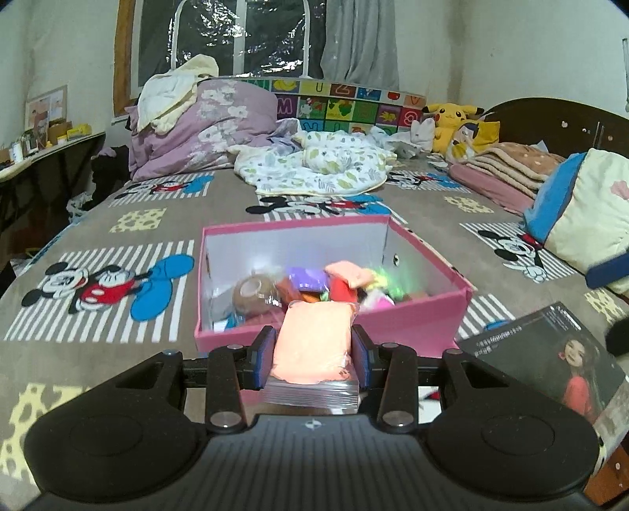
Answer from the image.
From the camera's viewpoint, the farther of the surface at (501, 334) and the peach clay packet at (315, 342) is the surface at (501, 334).
The estimated depth of the surface at (127, 315) from the camera is 35 centimeters.
The estimated depth of the pink box at (417, 315) from the camera is 26 centimeters.
Weighing the surface at (523, 315) against the surface at (330, 55) for camera distance, the nearer is the surface at (523, 315).
Going straight from the pink box at (417, 315) to the surface at (501, 334) covers 16 centimeters.
The surface at (103, 147) has a depth from the camera of 135 centimeters.
Checking the surface at (340, 382) against the surface at (192, 270), the farther from the camera turns out to be the surface at (192, 270).
